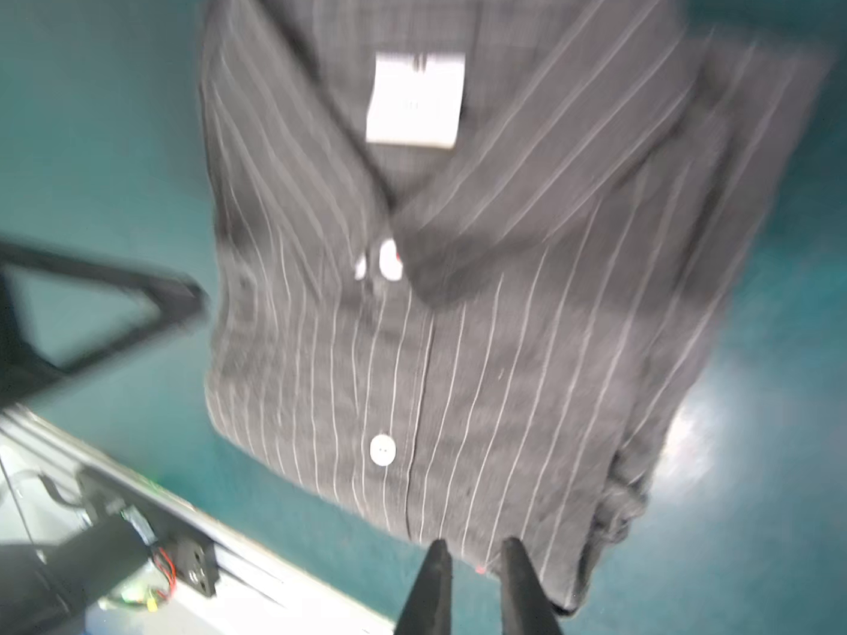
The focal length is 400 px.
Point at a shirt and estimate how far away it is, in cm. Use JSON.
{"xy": [472, 326], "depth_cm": 15.1}
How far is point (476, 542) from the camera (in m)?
0.176
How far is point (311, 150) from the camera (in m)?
0.161
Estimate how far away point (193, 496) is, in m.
0.366
